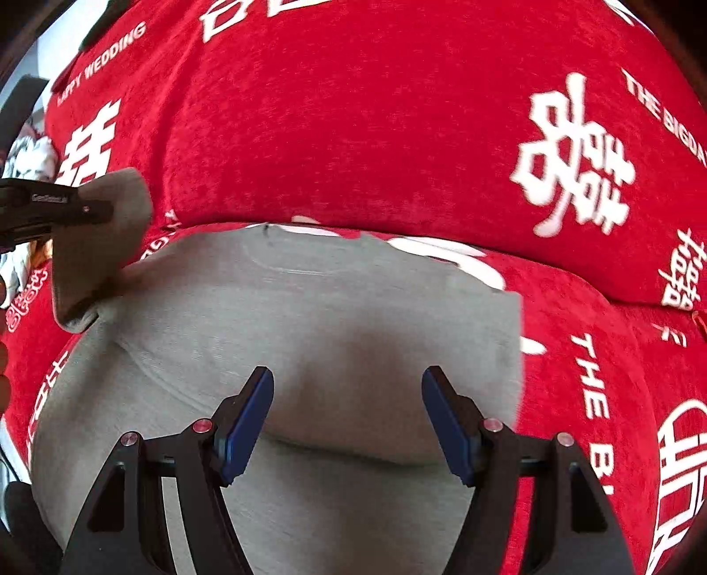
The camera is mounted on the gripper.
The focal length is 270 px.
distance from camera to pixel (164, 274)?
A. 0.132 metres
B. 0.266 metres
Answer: B. 0.266 metres
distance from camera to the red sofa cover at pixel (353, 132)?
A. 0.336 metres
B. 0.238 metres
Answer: B. 0.238 metres
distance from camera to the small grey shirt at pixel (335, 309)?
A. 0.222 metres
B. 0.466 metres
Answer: A. 0.222 metres
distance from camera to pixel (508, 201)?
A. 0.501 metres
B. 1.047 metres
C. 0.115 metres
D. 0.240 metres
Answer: D. 0.240 metres
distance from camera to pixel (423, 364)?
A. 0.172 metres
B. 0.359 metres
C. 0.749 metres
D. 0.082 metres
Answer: A. 0.172 metres
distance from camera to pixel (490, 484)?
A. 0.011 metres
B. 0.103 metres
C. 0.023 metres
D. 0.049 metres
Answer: D. 0.049 metres
